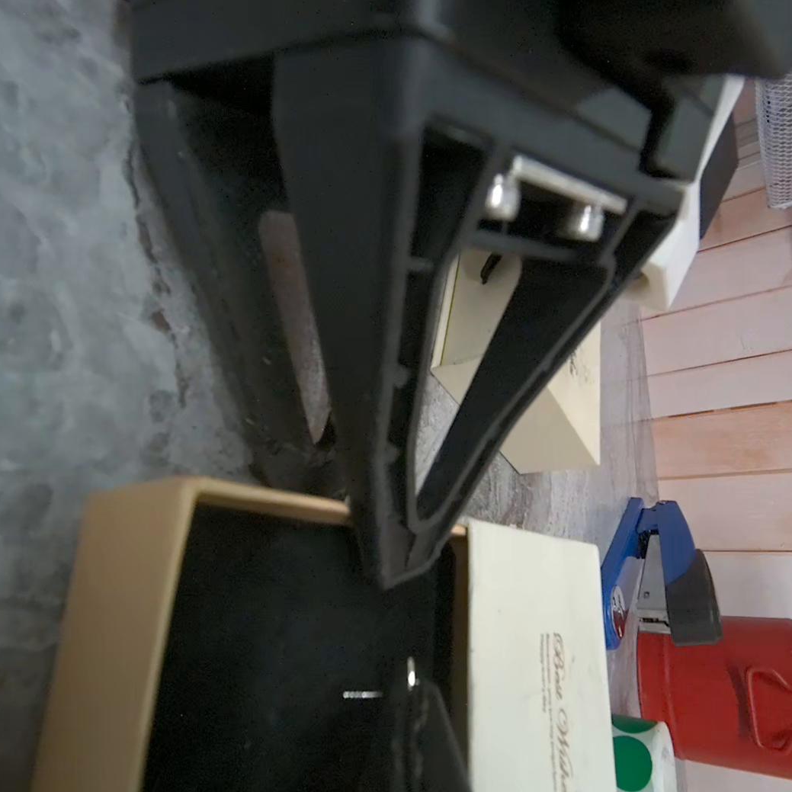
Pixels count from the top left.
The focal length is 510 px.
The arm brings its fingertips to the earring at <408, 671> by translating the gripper 2 millimetres left, 2 millimetres up and 8 millimetres forward.
